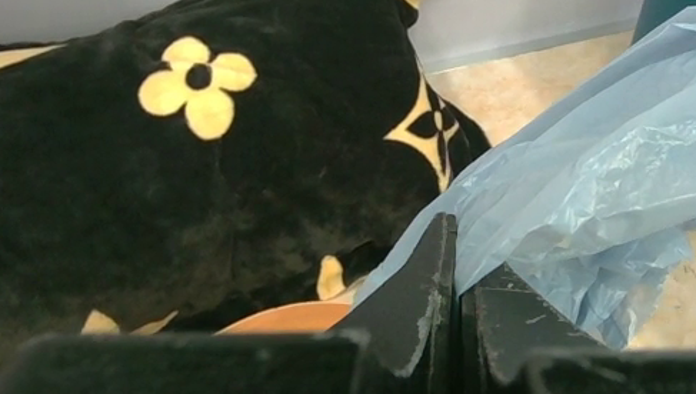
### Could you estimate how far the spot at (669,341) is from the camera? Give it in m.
0.635 m

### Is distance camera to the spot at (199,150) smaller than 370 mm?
No

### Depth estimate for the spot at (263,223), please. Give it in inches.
24.4 in

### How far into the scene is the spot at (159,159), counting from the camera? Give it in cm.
55.6 cm

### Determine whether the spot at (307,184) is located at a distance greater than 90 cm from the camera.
No

